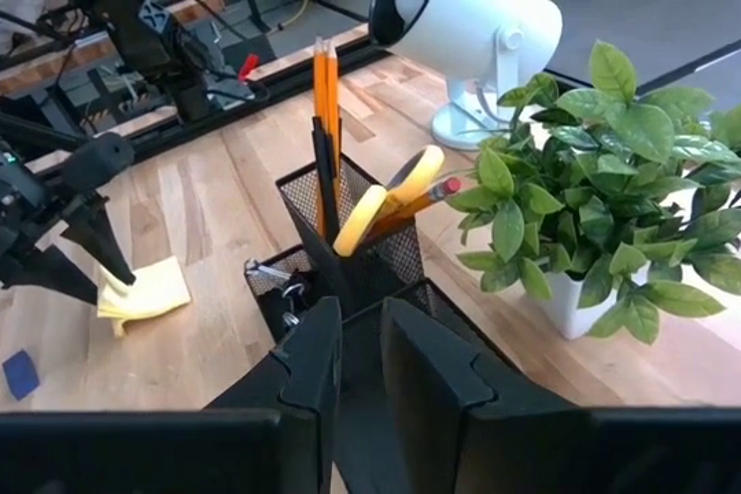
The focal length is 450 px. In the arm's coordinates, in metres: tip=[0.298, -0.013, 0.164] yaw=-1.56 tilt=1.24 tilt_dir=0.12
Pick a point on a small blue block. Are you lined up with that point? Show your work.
Small blue block: at (18, 368)
Where the gripper would land if lowered straight down: below the picture
Gap right in the picture: about -0.346 m
Gap up in the picture: about 0.152 m
Picture right, in the arm's axes = (cos(yaw), sin(yaw)) = (cos(-1.56), sin(-1.56)) = (0.011, -1.000)
Picture up, in the arm's axes = (-sin(yaw), cos(yaw)) = (1.000, 0.011)
Move = gap right * picture right + gap up * picture up = -0.346 * (0.011, -1.000) + 0.152 * (1.000, 0.011) = (0.148, 0.348) m
Goal = tip + move = (0.298, -0.013) + (0.148, 0.348) = (0.446, 0.335) m
Length of the move = sqrt(0.148^2 + 0.348^2) = 0.378 m
Lined up (within 0.02 m)? 0.378 >= 0.02, so no
